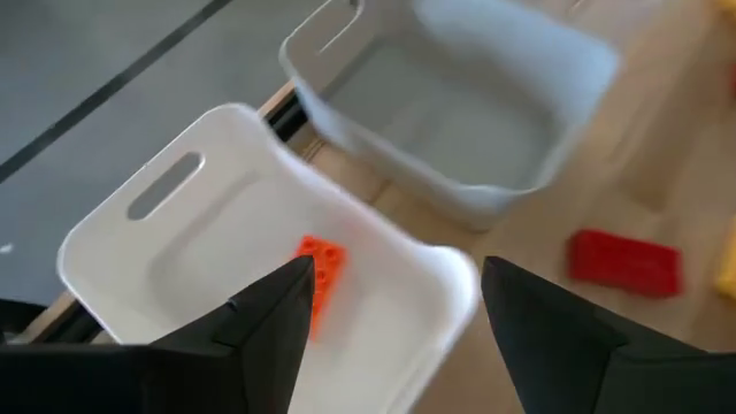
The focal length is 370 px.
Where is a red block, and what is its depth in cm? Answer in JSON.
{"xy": [633, 265], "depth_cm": 24.3}
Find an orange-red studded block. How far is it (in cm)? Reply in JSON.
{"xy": [328, 253], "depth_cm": 25.3}
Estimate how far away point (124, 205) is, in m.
0.214
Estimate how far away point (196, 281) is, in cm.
26.2
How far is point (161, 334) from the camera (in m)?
0.238
